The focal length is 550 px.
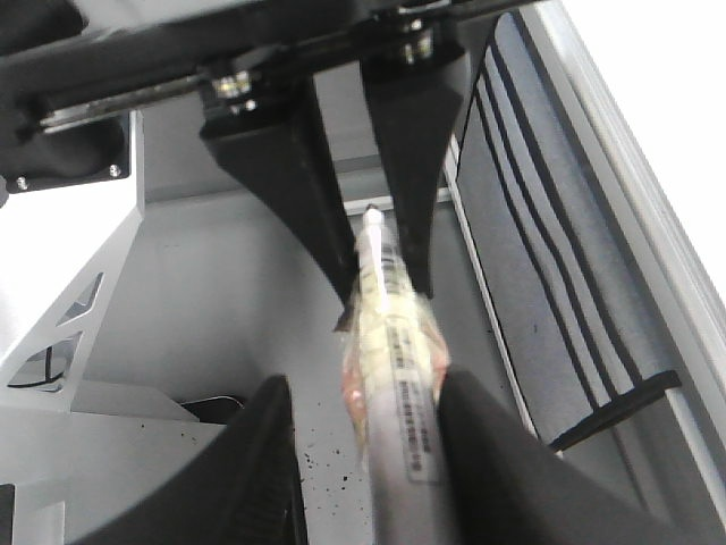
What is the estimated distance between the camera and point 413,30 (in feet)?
0.38

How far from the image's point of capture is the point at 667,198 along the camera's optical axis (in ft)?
1.04

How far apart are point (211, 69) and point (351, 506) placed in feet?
3.30

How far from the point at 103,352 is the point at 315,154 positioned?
1.17 metres

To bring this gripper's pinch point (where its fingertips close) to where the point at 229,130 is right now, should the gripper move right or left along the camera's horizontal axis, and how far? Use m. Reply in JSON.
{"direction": "left", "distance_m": 0.030}

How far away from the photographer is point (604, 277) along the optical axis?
0.44m

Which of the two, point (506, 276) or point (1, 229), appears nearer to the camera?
point (1, 229)

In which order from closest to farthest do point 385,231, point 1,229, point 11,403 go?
point 385,231, point 1,229, point 11,403

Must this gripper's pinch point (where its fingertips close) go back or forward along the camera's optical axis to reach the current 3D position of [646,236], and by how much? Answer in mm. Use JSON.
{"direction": "forward", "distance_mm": 209}

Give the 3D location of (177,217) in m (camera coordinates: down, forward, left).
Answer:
(-0.100, 1.302, 0.444)

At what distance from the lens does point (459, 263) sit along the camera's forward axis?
1.23 m

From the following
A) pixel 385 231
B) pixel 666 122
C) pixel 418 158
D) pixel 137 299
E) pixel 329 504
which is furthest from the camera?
pixel 137 299

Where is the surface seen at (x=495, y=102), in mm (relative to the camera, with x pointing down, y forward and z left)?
(-169, 600, -137)

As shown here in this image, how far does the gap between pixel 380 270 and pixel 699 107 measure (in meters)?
0.26

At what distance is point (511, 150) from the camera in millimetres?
572

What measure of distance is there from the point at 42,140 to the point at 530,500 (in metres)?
0.44

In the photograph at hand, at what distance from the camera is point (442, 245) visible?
1.26 meters

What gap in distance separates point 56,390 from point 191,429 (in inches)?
10.01

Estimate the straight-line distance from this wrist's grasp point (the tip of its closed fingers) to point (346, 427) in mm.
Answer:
999

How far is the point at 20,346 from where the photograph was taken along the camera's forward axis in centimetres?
45.2

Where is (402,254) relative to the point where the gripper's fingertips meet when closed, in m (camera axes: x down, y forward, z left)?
(-0.033, 0.030, -0.008)

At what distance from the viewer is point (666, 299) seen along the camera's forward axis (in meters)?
0.32

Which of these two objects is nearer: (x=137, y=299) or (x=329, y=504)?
(x=329, y=504)

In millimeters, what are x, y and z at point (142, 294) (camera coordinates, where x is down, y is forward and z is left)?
(74, 1214, 490)

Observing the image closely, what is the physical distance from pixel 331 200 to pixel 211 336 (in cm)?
109.2

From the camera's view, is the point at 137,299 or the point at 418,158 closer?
the point at 418,158

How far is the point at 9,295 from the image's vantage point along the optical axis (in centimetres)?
44.9
